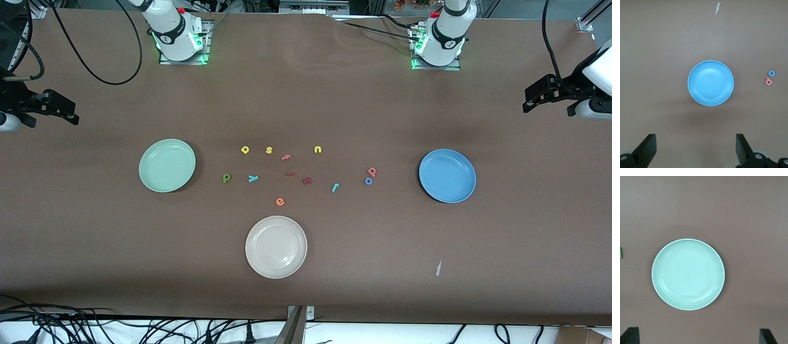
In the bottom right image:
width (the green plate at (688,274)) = 20.1 centimetres
